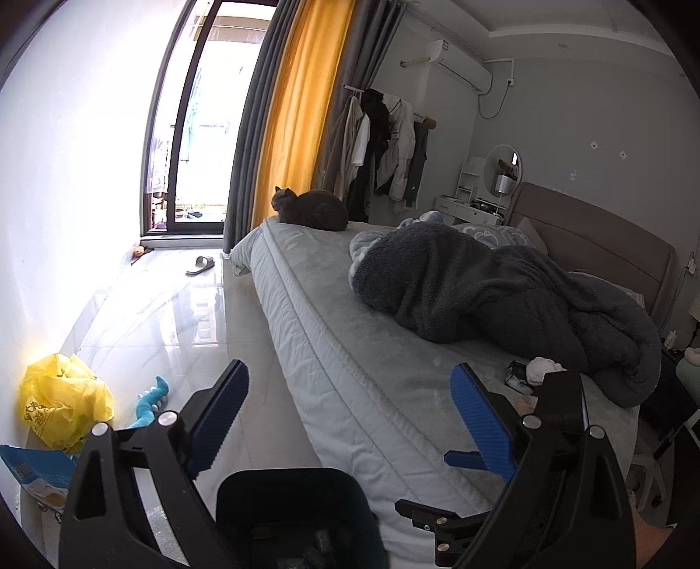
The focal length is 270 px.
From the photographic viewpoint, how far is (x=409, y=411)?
312mm

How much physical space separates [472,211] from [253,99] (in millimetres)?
2033

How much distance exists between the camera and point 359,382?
1.233ft

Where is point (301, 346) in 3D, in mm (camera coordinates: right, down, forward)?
(-95, 116, 541)

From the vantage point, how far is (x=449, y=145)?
2338mm

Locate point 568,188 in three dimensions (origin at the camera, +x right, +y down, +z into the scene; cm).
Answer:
(186.3, -85.2, 156.6)

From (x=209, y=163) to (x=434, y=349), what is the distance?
214.4 cm

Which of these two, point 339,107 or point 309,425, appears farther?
point 339,107

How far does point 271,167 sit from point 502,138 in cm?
222.9

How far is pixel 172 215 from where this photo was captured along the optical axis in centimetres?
179.3

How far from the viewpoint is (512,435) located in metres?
0.064

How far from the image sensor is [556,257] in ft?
5.141

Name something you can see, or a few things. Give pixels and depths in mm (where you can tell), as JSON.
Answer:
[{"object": "bed", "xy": [350, 350], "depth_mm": 428}, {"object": "dark flat wrapper", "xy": [519, 372], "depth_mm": 385}, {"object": "white crumpled wad", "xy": [543, 370]}]

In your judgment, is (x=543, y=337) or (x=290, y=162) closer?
(x=543, y=337)

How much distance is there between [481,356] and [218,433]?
0.491m

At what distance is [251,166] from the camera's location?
160.6cm

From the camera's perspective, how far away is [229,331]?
1.070 meters

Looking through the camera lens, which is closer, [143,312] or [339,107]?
[143,312]
